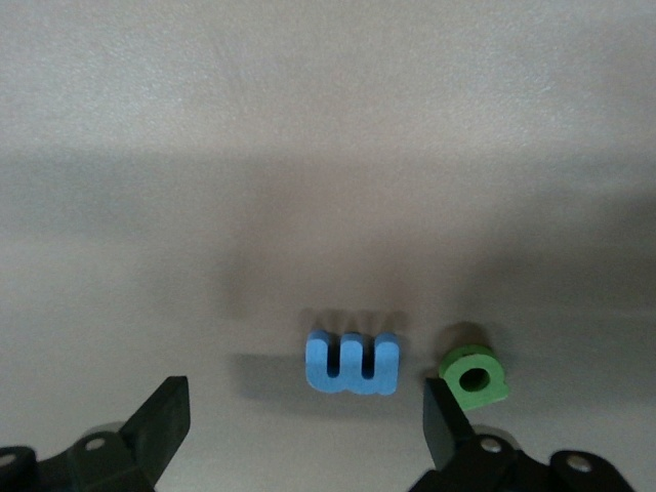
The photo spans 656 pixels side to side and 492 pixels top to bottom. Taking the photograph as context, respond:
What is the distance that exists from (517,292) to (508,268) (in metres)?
0.01

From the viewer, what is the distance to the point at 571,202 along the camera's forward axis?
0.14m

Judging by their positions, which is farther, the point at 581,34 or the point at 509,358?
the point at 509,358

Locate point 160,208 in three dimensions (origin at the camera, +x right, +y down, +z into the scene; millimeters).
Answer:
(-64, -16, 149)

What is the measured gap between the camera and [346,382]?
0.16 metres

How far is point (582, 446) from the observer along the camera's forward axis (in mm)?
170

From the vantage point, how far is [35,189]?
0.490ft

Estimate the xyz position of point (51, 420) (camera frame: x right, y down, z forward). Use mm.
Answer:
(-127, 78, 179)

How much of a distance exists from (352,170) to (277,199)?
1.15 inches

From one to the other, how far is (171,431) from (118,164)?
0.10m

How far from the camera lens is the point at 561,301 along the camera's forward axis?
153 millimetres

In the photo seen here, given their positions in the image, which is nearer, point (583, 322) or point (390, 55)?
point (390, 55)

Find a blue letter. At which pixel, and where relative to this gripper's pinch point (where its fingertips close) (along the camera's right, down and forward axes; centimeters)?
(352, 361), offset (1.9, -1.9, -0.8)

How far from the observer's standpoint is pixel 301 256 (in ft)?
0.50

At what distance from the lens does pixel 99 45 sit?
0.13m

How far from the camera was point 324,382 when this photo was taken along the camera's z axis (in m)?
0.16

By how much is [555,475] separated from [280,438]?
116 mm
